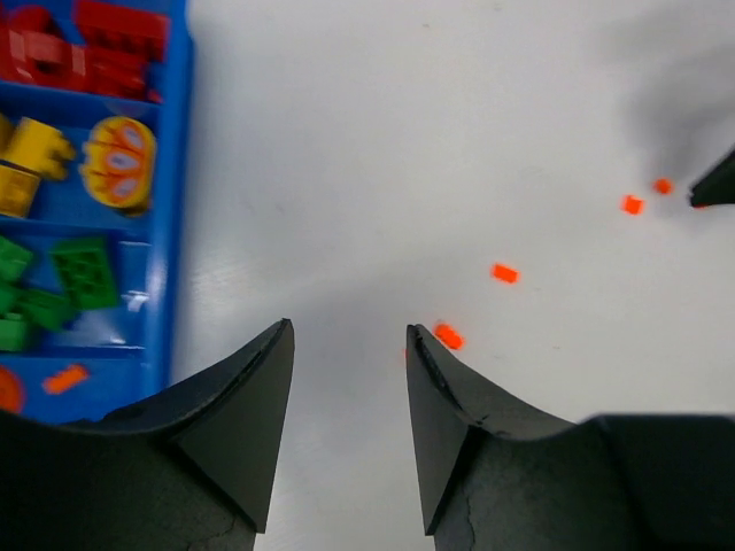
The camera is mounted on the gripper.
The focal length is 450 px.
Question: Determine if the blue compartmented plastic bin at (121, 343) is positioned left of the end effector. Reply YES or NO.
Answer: YES

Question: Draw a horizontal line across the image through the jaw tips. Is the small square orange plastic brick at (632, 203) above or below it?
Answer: above

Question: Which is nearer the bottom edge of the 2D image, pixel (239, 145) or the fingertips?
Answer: the fingertips

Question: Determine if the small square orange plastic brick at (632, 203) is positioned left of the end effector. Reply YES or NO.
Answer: NO

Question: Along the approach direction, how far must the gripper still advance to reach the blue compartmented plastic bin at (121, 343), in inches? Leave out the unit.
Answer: 3.4

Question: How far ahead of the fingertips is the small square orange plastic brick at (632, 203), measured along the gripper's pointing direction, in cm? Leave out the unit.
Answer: 28.1

